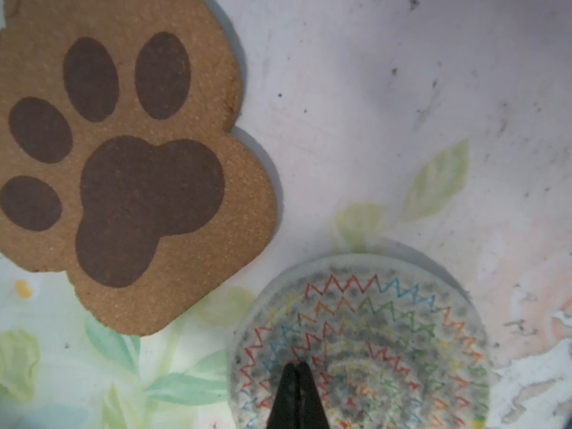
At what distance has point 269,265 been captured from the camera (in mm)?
97

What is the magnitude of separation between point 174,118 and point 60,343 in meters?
0.106

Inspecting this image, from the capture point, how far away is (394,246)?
91mm

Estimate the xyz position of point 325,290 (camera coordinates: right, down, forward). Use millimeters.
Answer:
(15, 28, 90)

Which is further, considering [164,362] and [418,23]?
[164,362]

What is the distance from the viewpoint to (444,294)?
0.086 m

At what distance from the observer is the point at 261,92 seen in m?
0.091

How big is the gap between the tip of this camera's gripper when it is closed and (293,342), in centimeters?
1.0

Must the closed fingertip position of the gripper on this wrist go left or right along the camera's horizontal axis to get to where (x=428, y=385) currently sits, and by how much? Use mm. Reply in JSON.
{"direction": "right", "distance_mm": 54}

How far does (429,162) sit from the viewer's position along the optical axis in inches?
3.45

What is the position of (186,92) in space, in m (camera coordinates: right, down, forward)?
(-0.036, -0.040, 0.091)

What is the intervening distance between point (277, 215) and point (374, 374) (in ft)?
0.231

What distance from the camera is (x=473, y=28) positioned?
3.24 inches

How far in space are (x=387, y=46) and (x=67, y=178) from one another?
123 millimetres

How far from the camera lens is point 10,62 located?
0.092m

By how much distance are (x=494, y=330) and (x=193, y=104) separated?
14.2 centimetres

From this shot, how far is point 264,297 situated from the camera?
0.096 meters

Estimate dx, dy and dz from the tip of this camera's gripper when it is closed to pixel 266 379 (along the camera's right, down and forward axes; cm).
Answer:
(-1.1, 0.6, 0.6)

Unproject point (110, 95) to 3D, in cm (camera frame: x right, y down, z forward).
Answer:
(-6.2, -3.9, 9.2)

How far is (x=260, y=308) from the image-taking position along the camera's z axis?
96 mm

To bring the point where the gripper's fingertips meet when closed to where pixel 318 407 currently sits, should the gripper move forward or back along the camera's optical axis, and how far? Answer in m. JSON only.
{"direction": "back", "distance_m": 0.024}

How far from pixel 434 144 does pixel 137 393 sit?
6.24 inches

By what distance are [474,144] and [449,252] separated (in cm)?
3.8
